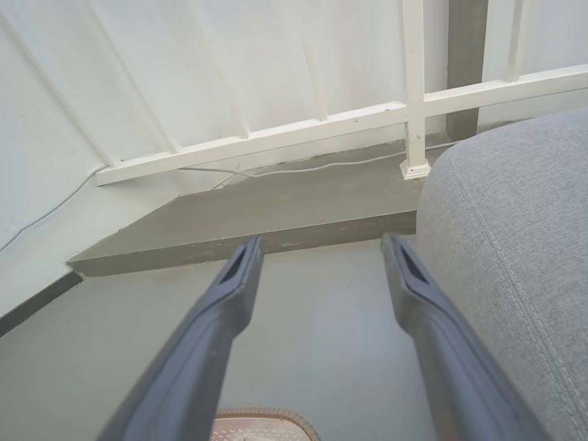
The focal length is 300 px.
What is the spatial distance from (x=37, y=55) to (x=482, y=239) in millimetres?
913

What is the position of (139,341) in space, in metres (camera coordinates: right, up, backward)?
(-0.346, -0.272, -0.689)

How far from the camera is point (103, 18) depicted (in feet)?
1.926

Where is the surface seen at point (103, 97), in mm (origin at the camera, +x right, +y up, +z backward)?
(-486, 317, -782)

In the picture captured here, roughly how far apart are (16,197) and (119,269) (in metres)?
0.300

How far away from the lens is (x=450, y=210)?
312 mm

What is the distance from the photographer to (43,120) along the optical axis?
0.731m

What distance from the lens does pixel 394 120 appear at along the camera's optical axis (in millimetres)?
653

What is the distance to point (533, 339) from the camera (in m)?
0.186

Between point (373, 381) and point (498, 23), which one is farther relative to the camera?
point (498, 23)

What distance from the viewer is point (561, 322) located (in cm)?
17.8

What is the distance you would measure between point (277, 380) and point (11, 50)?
0.884 m

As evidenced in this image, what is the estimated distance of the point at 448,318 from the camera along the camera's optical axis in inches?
2.75

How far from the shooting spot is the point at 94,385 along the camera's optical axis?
634mm

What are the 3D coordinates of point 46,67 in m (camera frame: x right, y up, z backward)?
(-0.551, 0.342, -0.673)

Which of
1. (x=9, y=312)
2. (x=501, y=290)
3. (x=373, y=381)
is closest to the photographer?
(x=501, y=290)

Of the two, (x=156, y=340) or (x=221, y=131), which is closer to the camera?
(x=156, y=340)

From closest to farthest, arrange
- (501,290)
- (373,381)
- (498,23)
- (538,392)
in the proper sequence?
(538,392), (501,290), (373,381), (498,23)

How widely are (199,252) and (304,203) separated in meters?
0.302

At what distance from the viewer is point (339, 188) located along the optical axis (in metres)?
0.783

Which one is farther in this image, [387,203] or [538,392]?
[387,203]

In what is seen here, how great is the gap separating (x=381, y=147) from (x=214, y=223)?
1.746 ft

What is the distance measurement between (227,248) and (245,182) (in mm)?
263
